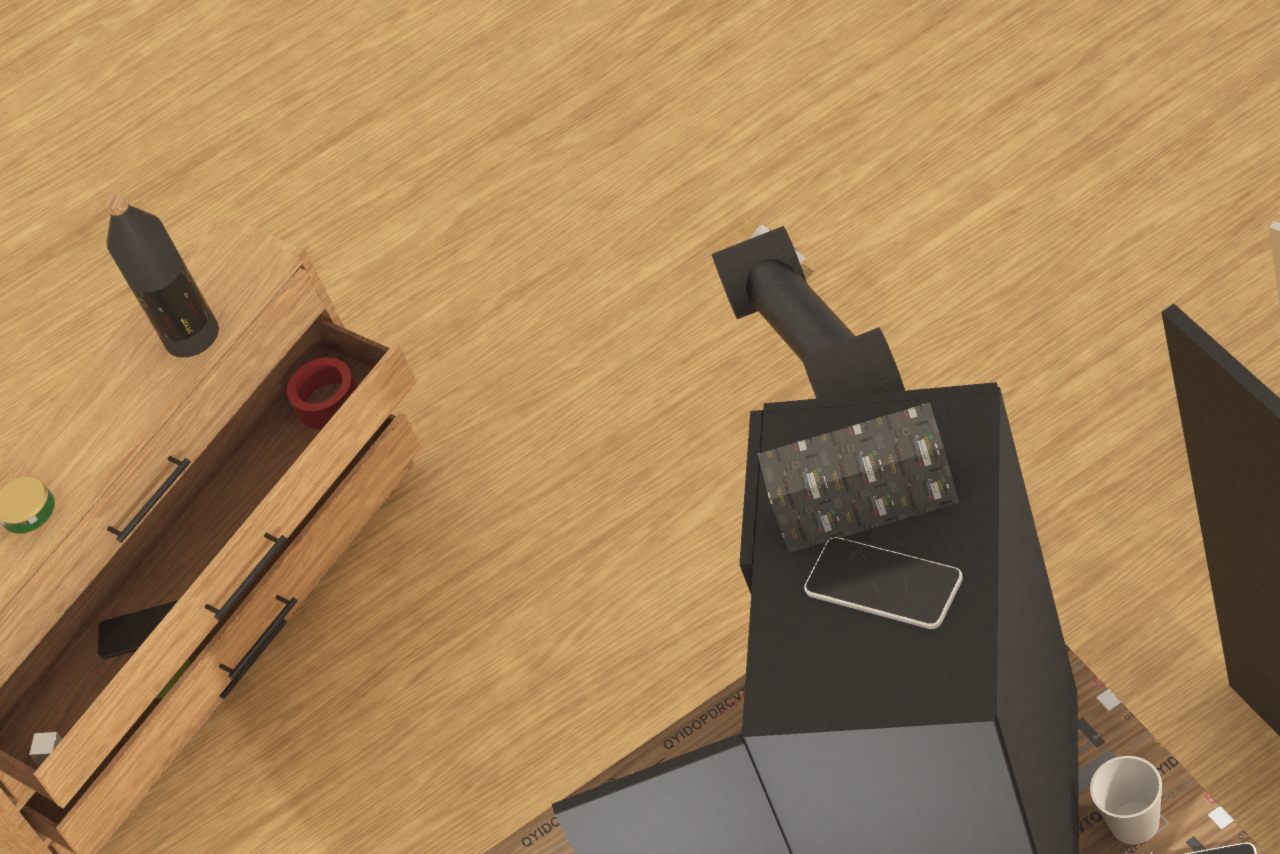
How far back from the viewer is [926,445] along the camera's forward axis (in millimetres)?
3056

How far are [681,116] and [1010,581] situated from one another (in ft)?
8.025

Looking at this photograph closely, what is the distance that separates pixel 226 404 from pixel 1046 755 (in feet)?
5.777

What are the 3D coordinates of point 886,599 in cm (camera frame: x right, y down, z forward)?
(24.6, 17.2, 306.2)

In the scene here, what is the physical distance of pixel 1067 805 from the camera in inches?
136.09

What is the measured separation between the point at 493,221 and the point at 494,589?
31.45 inches

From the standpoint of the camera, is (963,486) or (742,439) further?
(742,439)

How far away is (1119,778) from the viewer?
3515mm

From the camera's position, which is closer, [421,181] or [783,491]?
[783,491]

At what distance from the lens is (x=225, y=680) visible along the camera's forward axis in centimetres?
477.1

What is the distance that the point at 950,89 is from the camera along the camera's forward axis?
534.2cm

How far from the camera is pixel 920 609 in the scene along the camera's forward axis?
3.045 metres

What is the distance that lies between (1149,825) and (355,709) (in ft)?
5.610

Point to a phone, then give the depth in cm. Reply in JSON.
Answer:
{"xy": [883, 582], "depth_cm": 307.6}

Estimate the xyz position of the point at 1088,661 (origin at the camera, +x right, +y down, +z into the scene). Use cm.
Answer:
(66.8, 34.9, 456.7)

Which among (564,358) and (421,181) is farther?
(421,181)

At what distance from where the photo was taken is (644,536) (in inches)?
193.48

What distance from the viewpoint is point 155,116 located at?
5.809 meters
